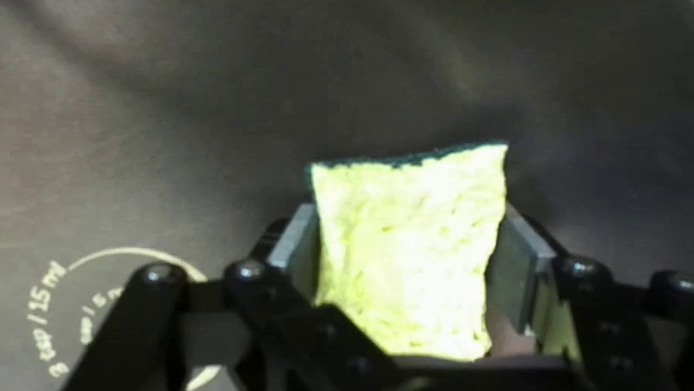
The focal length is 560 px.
Relative to the camera, the sponge near x=409, y=252 sits at a depth of 151 millimetres.
The depth gap between the spot at x=613, y=291 and the farther spot at x=423, y=250 is 34 millimetres.
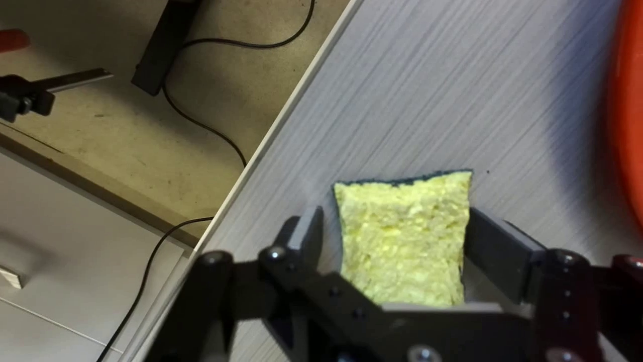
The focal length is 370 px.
Relative to the camera, the sponge near x=402, y=236 sits at a depth of 149 millimetres.
The depth gap between the spot at x=236, y=300 and the farther spot at x=470, y=158 is 36 millimetres.
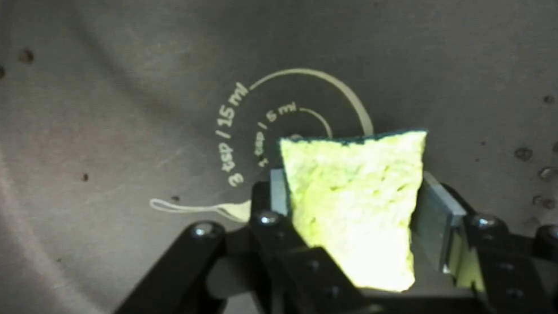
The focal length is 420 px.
Relative to the camera, the sponge near x=354, y=199 sits at a depth of 149 millimetres.
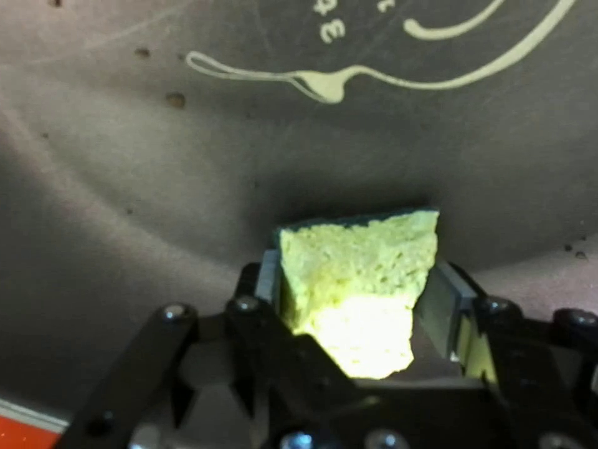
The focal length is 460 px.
Relative to the camera, the spot at x=48, y=98 sits at a depth of 119 millimetres.
